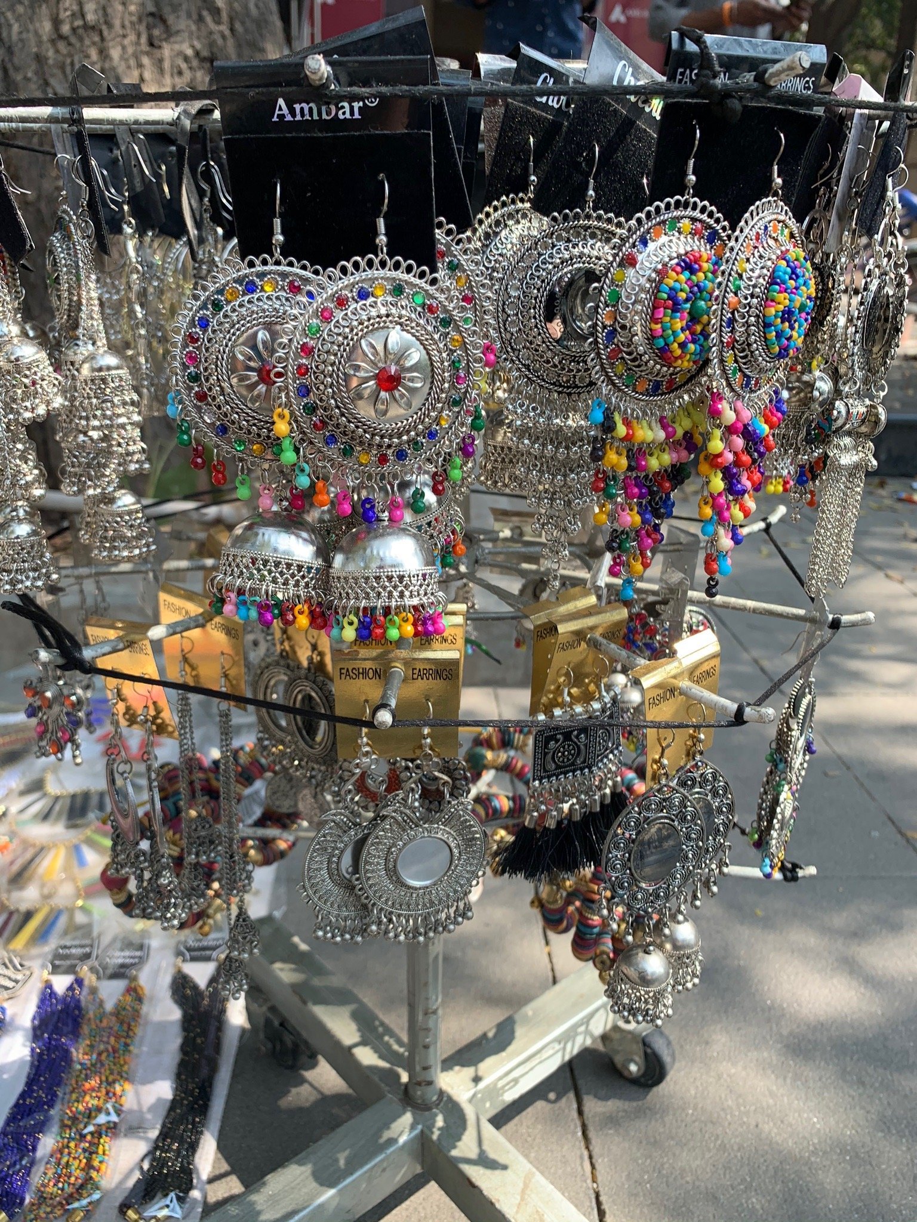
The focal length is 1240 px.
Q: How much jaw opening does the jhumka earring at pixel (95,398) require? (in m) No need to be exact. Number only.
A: 0.02
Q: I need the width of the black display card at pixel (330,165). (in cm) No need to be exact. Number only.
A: 5
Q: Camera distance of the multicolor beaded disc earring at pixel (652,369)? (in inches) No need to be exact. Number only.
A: 13
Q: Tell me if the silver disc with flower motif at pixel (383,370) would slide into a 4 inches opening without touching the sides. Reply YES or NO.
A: YES.
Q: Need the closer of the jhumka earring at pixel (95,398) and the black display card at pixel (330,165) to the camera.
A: black display card
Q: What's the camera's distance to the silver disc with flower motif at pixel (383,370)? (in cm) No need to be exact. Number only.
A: 30
